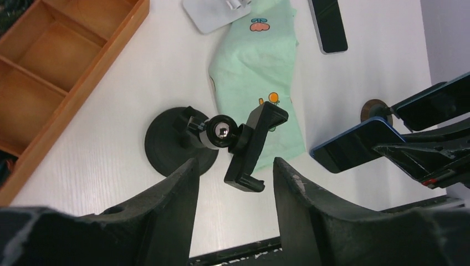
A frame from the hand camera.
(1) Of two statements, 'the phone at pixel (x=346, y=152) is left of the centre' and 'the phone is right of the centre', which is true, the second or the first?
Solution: the second
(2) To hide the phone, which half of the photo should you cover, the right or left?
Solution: right
